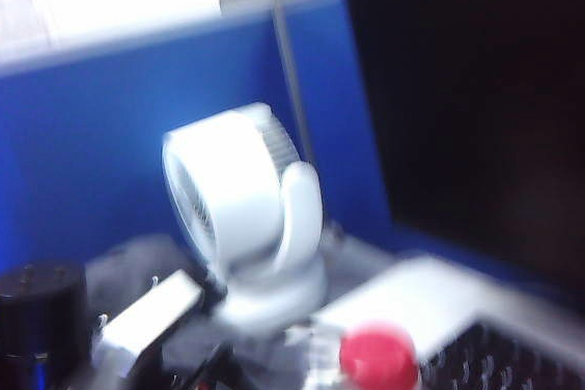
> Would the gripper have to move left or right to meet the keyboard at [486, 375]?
Looks like right.
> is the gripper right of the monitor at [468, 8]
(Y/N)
N.
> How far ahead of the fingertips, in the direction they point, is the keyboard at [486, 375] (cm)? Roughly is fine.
Approx. 19 cm.
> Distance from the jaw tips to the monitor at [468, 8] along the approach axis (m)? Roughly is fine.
0.25 m.
